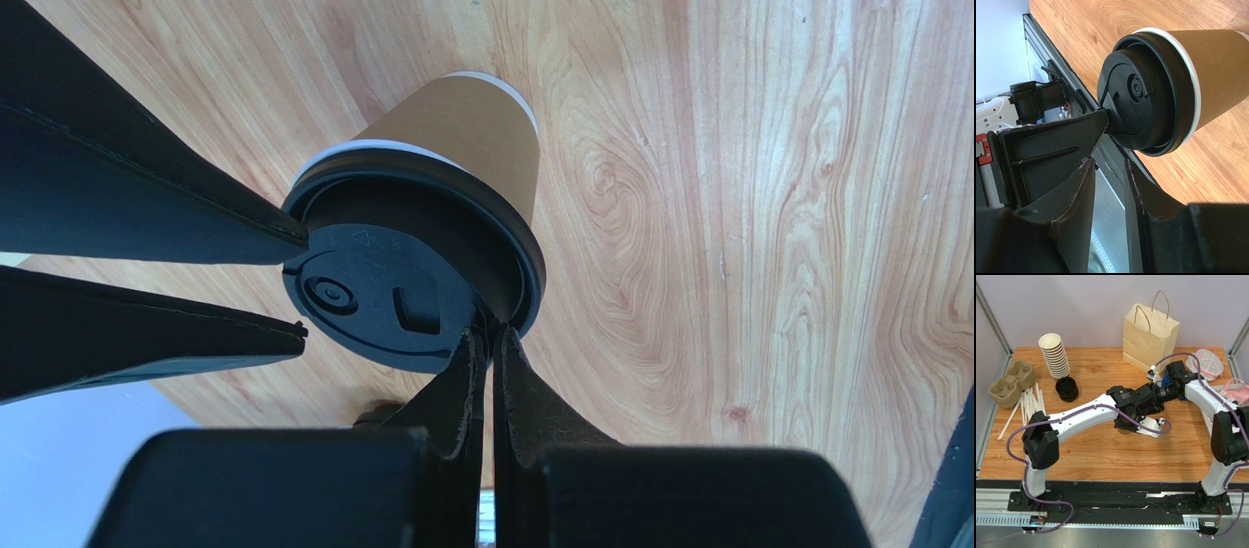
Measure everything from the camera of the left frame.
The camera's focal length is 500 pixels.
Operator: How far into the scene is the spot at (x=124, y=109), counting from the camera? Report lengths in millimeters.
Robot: 79
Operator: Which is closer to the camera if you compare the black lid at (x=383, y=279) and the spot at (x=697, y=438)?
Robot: black lid at (x=383, y=279)
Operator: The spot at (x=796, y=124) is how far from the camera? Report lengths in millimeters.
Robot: 197
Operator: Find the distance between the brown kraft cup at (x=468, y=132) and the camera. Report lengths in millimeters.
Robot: 158
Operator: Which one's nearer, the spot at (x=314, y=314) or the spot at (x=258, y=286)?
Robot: spot at (x=314, y=314)
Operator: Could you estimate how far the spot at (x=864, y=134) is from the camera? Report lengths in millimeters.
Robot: 193
